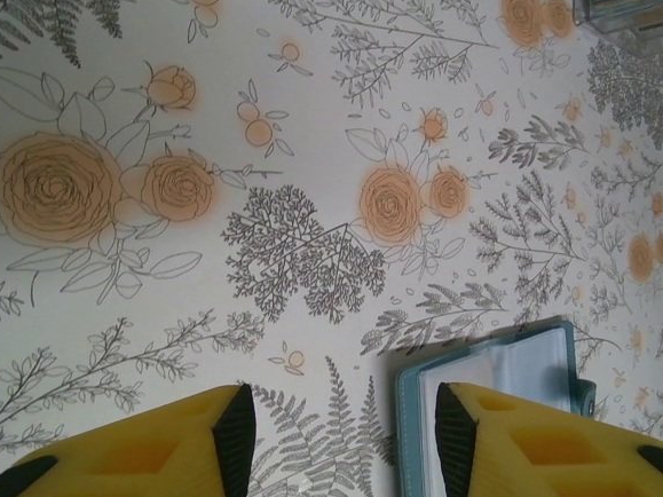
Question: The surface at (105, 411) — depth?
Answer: Looking through the camera, the surface at (105, 411) is about 16.4 cm away.

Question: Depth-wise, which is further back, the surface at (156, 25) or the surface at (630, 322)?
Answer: Between the surface at (156, 25) and the surface at (630, 322), the one lying at greater depth is the surface at (630, 322).

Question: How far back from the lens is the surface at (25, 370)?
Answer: The surface at (25, 370) lies at roughly 15.2 cm from the camera.

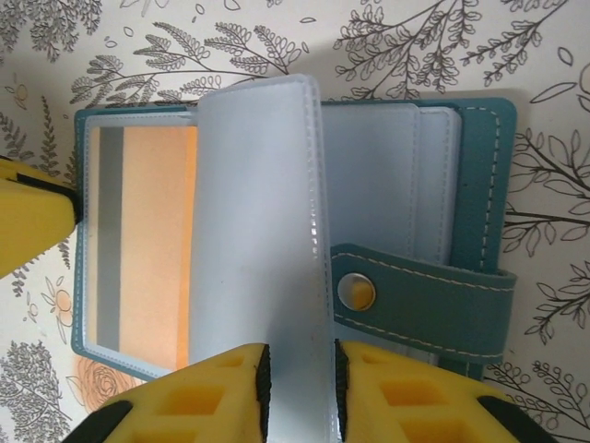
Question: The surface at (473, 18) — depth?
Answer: Looking through the camera, the surface at (473, 18) is about 9.1 cm away.

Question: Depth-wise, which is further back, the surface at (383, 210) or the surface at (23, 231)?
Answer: Between the surface at (383, 210) and the surface at (23, 231), the one lying at greater depth is the surface at (23, 231).

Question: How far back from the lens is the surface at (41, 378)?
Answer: The surface at (41, 378) lies at roughly 17.9 cm from the camera.

